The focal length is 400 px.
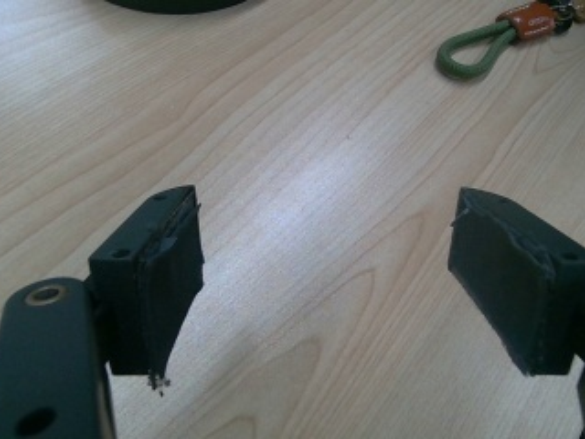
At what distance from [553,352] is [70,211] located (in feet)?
0.588

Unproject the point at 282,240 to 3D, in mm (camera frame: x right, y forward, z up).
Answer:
(-4, 177, -9)

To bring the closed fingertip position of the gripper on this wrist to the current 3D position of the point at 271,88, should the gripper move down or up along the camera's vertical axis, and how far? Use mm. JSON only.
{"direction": "up", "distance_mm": 67}

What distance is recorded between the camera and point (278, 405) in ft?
0.479

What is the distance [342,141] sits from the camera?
20.5cm

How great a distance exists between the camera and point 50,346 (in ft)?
0.203

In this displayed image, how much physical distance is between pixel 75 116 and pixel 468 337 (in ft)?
0.686

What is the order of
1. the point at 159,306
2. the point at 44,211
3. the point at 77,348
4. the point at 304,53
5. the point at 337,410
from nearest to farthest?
the point at 77,348 < the point at 159,306 < the point at 337,410 < the point at 44,211 < the point at 304,53

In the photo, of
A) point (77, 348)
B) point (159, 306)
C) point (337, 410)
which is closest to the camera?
point (77, 348)

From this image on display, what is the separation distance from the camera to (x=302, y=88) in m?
0.220

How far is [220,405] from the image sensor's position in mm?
144

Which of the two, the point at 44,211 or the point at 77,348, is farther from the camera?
the point at 44,211

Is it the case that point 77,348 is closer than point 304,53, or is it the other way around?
point 77,348

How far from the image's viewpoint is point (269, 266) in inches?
6.70

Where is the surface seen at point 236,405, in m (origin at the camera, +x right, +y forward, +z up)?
(-0.020, 0.145, -0.068)

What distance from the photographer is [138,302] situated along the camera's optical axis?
7.6 centimetres

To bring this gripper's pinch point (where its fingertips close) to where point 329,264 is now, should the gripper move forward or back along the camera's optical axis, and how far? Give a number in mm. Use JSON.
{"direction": "forward", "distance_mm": 66}

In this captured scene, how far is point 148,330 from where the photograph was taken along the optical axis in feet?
0.258

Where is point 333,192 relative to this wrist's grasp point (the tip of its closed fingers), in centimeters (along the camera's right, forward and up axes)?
(1.2, 8.3, 0.8)

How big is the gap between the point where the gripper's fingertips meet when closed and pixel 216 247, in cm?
7.8

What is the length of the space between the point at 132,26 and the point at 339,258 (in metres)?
0.180

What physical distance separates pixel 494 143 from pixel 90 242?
20.7cm

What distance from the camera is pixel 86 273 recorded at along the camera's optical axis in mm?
162

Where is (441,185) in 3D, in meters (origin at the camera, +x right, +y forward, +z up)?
(0.075, 0.198, 0.017)

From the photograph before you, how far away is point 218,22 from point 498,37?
0.177 m

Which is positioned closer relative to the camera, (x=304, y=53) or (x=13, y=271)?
(x=13, y=271)
